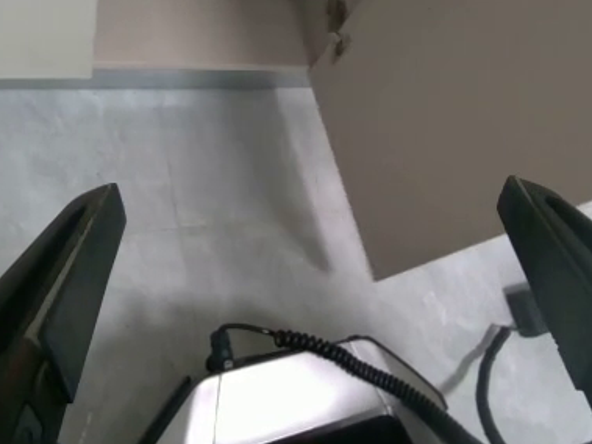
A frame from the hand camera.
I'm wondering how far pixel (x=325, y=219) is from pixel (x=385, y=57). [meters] 0.343 meters
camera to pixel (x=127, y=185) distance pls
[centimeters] 82.0 centimeters
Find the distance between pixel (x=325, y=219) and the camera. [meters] 0.971 meters
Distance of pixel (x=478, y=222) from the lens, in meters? 0.658 meters
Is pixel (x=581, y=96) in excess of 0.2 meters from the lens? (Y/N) Y
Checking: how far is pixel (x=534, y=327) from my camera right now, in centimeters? 106.6 centimeters
